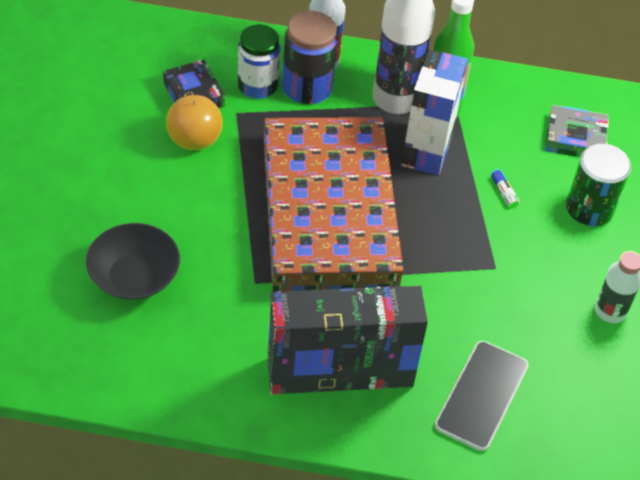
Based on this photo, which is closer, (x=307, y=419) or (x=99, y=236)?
(x=307, y=419)

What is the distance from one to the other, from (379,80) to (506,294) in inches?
16.04

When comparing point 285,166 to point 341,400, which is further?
point 285,166

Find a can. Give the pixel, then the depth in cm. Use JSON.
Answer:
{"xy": [598, 185], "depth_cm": 191.2}

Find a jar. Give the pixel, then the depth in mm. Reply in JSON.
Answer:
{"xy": [309, 57], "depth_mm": 2018}

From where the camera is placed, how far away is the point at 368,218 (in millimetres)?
1908

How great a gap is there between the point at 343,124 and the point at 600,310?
474 millimetres

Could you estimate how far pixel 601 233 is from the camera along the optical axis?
6.504 feet

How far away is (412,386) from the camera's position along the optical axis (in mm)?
1796

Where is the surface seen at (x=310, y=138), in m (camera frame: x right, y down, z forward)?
(-0.014, -0.152, 1.995)

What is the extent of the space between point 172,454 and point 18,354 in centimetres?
101.8

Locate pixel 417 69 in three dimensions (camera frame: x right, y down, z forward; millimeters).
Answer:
(149, -261, 2036)

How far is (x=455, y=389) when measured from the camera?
179.0cm

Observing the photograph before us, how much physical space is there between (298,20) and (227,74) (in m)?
0.17

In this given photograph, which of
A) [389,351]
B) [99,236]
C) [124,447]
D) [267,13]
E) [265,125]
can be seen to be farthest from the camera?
[267,13]

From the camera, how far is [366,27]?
3.58 meters

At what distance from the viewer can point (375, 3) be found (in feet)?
11.95

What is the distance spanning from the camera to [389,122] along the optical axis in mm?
2092

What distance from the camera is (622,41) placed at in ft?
11.85
